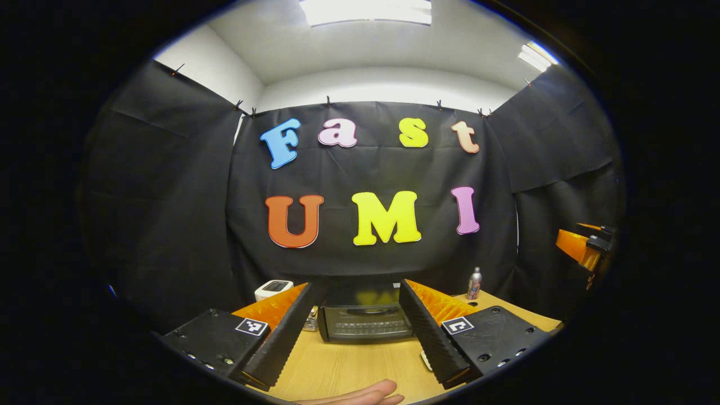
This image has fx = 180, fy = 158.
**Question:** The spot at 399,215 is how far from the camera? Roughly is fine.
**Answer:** 86 cm

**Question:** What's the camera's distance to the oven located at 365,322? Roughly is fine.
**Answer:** 43 cm

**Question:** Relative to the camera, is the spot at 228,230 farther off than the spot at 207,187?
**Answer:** Yep

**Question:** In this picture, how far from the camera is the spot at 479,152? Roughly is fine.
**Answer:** 88 cm

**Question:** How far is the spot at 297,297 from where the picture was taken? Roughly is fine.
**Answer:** 11 cm

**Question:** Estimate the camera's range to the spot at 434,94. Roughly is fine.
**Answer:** 118 cm

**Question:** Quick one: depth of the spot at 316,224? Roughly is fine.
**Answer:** 85 cm

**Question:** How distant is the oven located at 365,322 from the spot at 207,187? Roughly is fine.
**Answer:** 95 cm

